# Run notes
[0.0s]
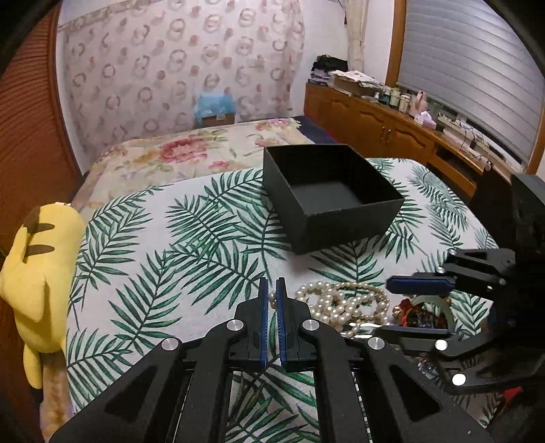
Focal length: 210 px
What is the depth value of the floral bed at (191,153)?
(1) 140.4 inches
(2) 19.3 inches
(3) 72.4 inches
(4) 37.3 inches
(4)
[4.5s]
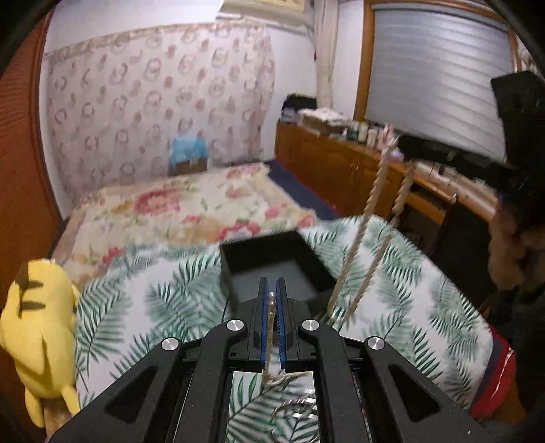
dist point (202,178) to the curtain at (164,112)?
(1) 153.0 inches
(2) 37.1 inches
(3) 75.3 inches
(2)
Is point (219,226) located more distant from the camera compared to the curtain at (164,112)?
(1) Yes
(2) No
(2)
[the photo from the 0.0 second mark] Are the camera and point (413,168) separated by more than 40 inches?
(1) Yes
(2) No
(2)
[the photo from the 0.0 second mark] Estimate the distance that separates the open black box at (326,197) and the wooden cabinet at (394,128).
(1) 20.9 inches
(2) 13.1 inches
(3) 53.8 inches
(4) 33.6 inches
(3)
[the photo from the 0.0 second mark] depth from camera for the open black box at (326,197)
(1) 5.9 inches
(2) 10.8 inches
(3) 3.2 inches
(2)
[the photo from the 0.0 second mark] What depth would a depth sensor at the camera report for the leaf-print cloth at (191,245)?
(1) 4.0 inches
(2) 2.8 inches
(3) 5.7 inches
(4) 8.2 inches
(4)
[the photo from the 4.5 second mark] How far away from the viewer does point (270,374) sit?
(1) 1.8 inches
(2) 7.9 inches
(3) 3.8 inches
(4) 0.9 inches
(2)
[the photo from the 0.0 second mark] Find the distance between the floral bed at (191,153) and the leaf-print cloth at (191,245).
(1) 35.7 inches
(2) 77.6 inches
(1)
